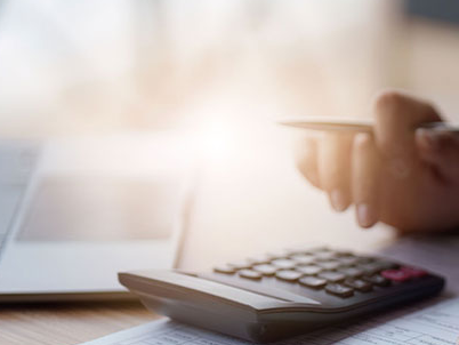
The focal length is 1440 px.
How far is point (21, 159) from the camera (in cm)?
99.2
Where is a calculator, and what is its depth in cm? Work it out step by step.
Location: (282, 293)
Endpoints: (125, 286), (442, 283)
Size in the image = √((442 - 125)² + (286 - 283)²) = 317 px
Real size ≈ 15.9 cm
Depth = focal length · real size / size in the image = 1440 · 15.9 / 317 = 72.2 cm
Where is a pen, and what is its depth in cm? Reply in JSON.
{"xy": [370, 127], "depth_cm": 91.4}
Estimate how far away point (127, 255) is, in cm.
83.9
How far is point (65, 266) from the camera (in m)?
0.810
